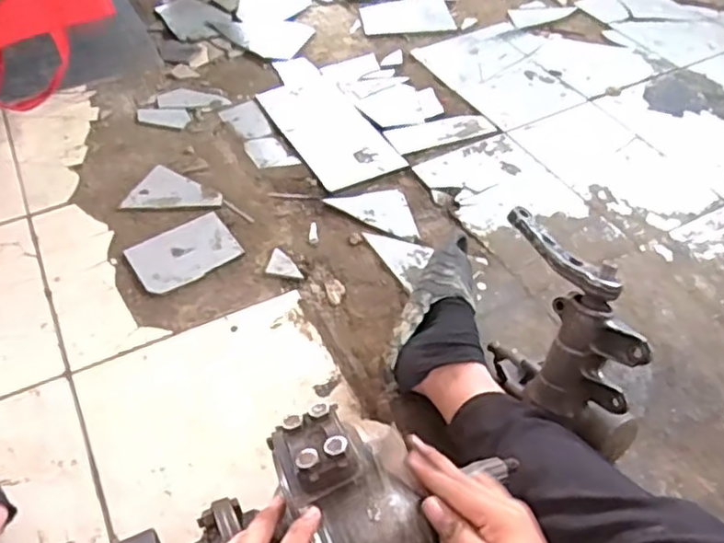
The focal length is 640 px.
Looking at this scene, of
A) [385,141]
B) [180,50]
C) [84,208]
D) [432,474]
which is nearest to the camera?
[432,474]

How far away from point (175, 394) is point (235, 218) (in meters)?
0.370

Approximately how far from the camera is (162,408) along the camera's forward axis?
3.204 ft

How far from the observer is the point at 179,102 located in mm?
1397

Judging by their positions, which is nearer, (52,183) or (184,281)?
(184,281)

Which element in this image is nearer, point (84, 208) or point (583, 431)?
point (583, 431)

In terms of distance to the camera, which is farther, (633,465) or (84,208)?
(84,208)

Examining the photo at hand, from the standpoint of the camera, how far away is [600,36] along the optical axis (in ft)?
5.284

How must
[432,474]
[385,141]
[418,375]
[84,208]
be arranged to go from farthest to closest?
1. [385,141]
2. [84,208]
3. [418,375]
4. [432,474]

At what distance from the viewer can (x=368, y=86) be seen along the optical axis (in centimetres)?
146.4

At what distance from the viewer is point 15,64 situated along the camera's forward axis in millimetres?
1376

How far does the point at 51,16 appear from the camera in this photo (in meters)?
1.171

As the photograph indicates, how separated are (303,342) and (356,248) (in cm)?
22.2

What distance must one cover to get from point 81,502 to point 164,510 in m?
0.114

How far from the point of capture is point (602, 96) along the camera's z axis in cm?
147.5

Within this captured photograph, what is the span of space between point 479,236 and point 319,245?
0.300 meters

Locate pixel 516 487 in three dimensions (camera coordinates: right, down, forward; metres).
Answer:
(0.171, 0.240, 0.722)

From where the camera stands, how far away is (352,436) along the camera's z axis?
564mm

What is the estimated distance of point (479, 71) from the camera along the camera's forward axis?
152.6 cm

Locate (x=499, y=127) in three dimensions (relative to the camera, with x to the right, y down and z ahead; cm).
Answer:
(29.8, -31.2, 140.5)

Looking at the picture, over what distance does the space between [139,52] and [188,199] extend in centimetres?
48.9

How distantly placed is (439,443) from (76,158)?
90.6 cm

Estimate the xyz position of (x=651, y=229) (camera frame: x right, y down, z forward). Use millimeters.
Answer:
(546, -79, 1236)
